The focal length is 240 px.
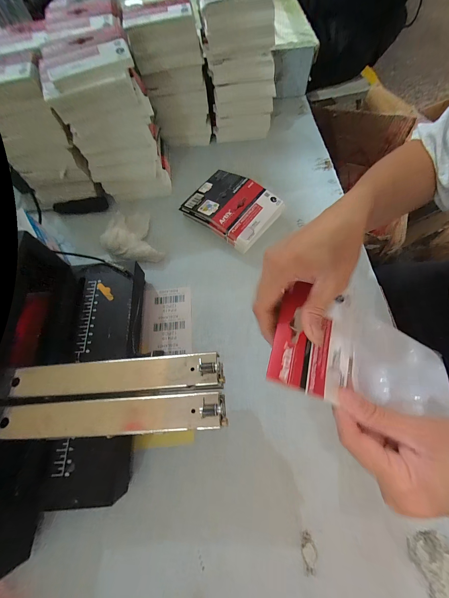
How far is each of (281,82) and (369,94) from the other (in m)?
0.404

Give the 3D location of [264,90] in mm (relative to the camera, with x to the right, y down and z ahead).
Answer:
(68, -360, 409)

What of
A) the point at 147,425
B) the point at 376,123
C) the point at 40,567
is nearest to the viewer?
the point at 147,425

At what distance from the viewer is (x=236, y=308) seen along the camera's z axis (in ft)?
1.081

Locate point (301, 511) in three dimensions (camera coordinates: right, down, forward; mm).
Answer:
(78, 215, 240)

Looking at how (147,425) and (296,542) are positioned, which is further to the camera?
(296,542)

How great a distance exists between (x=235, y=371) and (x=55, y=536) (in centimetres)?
23.8

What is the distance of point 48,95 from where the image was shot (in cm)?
28.5

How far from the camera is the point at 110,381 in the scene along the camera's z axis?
0.193m

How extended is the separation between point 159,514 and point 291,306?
0.824ft

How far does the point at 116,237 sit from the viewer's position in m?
0.359

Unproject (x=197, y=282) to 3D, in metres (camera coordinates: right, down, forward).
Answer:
(-0.039, -0.024, 0.348)

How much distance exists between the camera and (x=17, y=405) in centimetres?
19.3

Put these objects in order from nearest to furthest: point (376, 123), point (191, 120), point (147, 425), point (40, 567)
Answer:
point (147, 425)
point (40, 567)
point (191, 120)
point (376, 123)

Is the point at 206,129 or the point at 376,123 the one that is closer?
the point at 206,129

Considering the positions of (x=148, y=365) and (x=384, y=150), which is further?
(x=384, y=150)

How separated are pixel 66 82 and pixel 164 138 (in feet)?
0.606

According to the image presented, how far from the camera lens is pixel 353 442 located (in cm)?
16.7

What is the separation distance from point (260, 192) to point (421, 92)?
2025 millimetres

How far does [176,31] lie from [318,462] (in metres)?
0.591

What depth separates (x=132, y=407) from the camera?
0.183m

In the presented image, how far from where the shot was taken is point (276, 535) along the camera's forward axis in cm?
23.4

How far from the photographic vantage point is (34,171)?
36.6 cm
